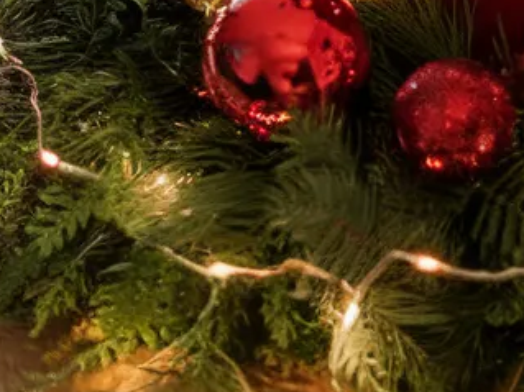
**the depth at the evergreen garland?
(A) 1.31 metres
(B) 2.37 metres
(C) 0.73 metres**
(A)

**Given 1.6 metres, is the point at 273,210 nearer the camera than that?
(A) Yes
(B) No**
(A)

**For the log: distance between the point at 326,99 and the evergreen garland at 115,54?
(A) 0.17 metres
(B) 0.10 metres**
(B)

